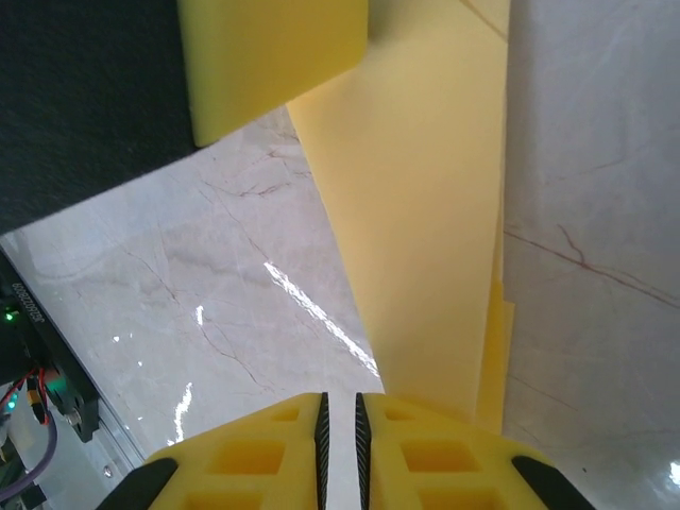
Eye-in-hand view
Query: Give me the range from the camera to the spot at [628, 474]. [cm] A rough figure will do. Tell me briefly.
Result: 8 centimetres from the camera.
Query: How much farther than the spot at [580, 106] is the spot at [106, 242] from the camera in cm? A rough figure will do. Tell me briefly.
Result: 14 centimetres, approximately.
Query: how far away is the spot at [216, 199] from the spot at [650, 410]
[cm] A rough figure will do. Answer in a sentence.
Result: The distance is about 12 centimetres.
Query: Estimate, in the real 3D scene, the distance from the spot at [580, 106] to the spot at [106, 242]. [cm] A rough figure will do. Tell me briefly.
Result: Around 20 centimetres, point to point.
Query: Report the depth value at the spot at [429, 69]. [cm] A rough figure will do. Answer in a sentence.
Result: The camera is 8 centimetres from the spot at [429, 69].
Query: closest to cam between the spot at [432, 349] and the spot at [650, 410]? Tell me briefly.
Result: Should be the spot at [650, 410].
